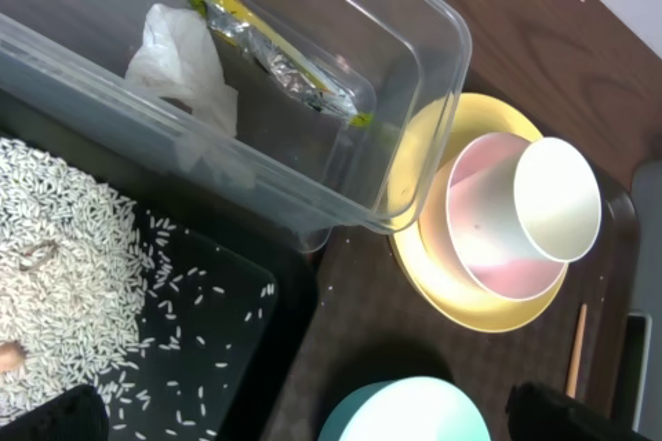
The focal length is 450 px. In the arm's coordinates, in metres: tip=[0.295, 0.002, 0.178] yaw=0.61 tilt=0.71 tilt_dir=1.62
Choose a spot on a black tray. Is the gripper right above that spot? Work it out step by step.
Black tray: at (247, 262)
Where the gripper would land: (171, 343)
Error right in the picture ≈ 0.044 m
Error up in the picture ≈ 0.050 m
Picture right, in the arm's axes = (cos(yaw), sin(yaw)) = (cos(0.61), sin(0.61)) = (0.820, 0.573)
Picture up, in the arm's axes = (-sin(yaw), cos(yaw)) = (-0.573, 0.820)
Move = error right * picture right + error up * picture up = 0.044 * (0.820, 0.573) + 0.050 * (-0.573, 0.820) = (0.007, 0.066) m
New position = tip + move = (0.295, 0.002) + (0.007, 0.066) = (0.302, 0.068) m
Distance to move = sqrt(0.007^2 + 0.066^2) = 0.066 m
Lined up (within 0.02 m)? 0.066 >= 0.02, so no
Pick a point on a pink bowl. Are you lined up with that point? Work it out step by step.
Pink bowl: at (516, 280)
Where the gripper would land: (171, 343)
Error right in the picture ≈ 0.223 m
Error up in the picture ≈ 0.041 m
Picture right, in the arm's axes = (cos(yaw), sin(yaw)) = (cos(0.61), sin(0.61)) = (0.820, 0.573)
Picture up, in the arm's axes = (-sin(yaw), cos(yaw)) = (-0.573, 0.820)
Move = error right * picture right + error up * picture up = 0.223 * (0.820, 0.573) + 0.041 * (-0.573, 0.820) = (0.159, 0.161) m
New position = tip + move = (0.295, 0.002) + (0.159, 0.161) = (0.454, 0.163) m
Distance to move = sqrt(0.159^2 + 0.161^2) = 0.226 m
Lined up (within 0.02 m)? 0.226 >= 0.02, so no
